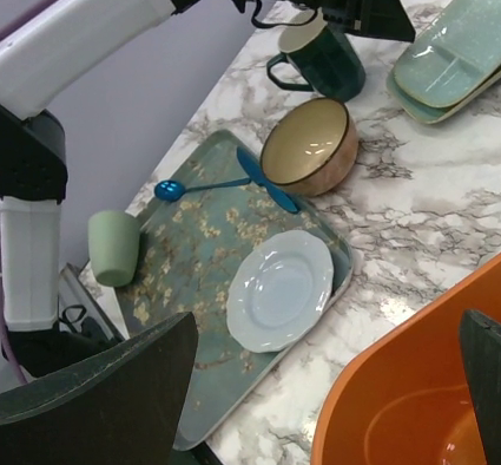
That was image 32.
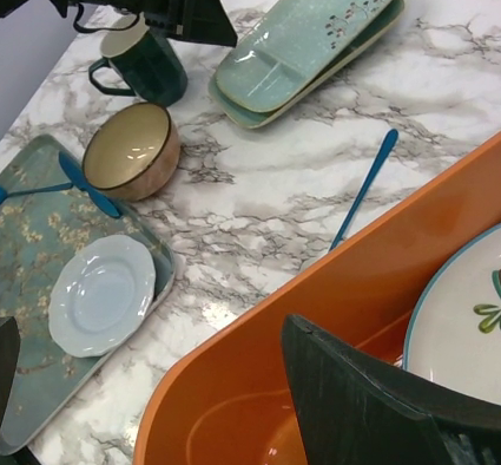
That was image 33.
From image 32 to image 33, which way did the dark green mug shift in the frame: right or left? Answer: Left.
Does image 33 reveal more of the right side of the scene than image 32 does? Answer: Yes.
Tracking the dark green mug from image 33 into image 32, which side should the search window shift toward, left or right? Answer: Right.
